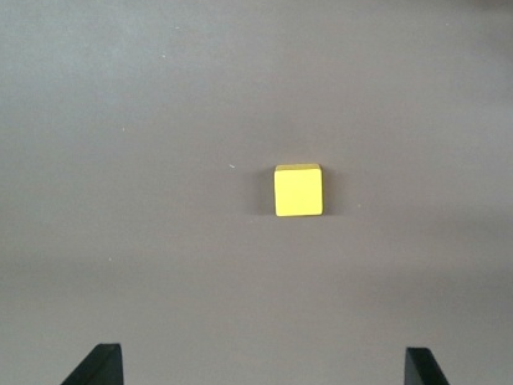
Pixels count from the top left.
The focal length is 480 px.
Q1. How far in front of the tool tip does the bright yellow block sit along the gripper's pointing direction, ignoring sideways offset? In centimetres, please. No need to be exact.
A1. approximately 35 cm

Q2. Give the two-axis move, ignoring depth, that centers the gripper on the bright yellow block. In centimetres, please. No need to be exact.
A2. 1 cm to the right, 2 cm up

